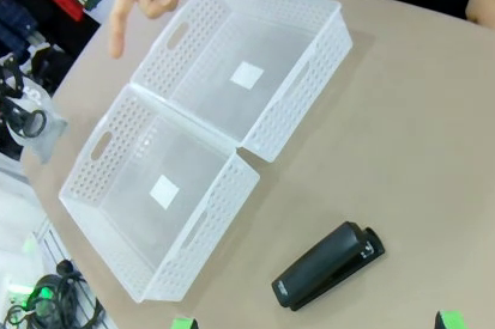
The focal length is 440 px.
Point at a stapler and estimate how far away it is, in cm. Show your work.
Pixel: (327, 264)
Opposite edges: (276, 296), (373, 231)
Size in pixels = √((373 - 276)² + (296 - 231)²) = 117 px
True size ≈ 12.1 cm
Depth = focal length · true size / size in pixels = 440 · 12.1 / 117 = 45.5 cm
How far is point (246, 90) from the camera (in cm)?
60.5
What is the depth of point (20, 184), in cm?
190.6
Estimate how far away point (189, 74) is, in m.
0.677
